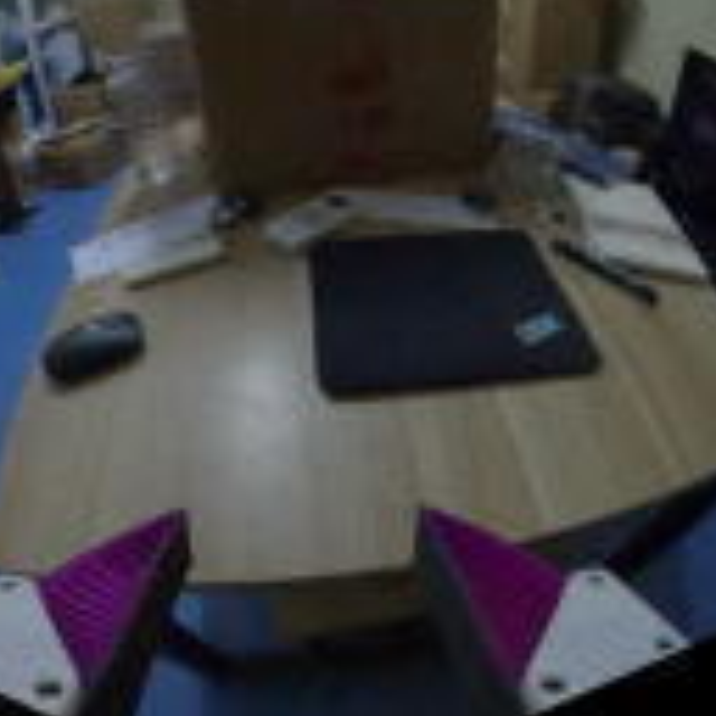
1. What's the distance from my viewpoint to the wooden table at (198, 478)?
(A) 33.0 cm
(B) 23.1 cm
A
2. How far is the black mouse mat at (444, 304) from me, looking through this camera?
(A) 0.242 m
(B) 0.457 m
B
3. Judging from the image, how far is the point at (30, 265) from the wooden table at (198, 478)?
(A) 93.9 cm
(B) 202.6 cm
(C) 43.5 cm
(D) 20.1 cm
B
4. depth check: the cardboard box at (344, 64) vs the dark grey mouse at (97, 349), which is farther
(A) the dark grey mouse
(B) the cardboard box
B
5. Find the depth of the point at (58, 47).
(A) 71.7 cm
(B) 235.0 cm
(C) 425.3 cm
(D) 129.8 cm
B
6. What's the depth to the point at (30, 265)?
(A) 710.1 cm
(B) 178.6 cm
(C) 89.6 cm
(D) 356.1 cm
B
